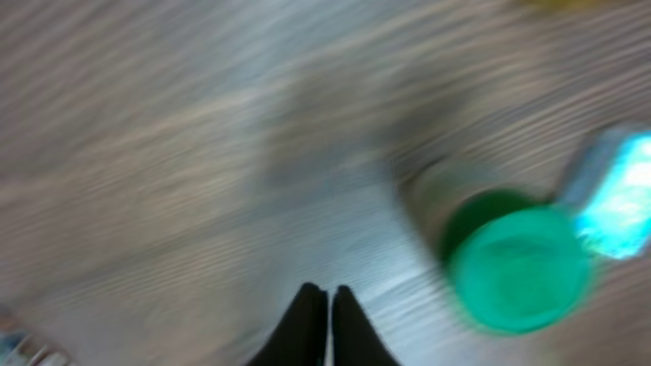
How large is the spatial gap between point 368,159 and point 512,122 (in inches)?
3.62

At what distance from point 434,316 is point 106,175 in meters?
0.251

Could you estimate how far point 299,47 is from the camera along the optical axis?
186mm

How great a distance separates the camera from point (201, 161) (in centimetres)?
20.5

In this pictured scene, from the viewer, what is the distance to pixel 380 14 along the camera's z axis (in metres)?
0.182

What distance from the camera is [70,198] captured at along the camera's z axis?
0.689 feet

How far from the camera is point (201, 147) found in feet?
0.665

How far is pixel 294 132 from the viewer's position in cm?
20.2

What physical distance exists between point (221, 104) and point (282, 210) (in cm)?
7.7

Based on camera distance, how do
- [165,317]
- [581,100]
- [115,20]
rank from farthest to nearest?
[165,317] → [581,100] → [115,20]

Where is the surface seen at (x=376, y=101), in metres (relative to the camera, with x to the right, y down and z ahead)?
(0.030, -0.049, 0.198)

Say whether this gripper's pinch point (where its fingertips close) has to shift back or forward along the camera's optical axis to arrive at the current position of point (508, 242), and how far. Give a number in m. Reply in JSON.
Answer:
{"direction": "forward", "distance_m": 0.032}

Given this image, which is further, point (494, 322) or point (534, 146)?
point (534, 146)

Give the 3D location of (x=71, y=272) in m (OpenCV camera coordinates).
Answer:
(-0.178, 0.062, 0.228)

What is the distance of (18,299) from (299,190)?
217 millimetres

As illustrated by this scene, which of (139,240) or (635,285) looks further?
(635,285)

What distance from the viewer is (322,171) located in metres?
0.211

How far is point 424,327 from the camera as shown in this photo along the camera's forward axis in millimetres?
257

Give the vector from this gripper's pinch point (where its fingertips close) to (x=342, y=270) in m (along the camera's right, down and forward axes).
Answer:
(0.012, 0.029, 0.141)

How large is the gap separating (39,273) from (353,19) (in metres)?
0.268

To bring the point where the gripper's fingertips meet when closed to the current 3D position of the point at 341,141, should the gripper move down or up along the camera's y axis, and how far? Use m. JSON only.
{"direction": "up", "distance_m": 0.060}

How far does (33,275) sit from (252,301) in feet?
0.500

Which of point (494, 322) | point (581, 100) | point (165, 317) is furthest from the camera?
point (165, 317)

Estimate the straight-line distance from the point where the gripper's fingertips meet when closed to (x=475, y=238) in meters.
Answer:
0.068

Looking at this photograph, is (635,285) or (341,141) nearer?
(341,141)

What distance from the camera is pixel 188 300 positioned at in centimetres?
24.0

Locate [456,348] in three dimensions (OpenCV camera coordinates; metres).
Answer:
(0.104, 0.133, 0.265)
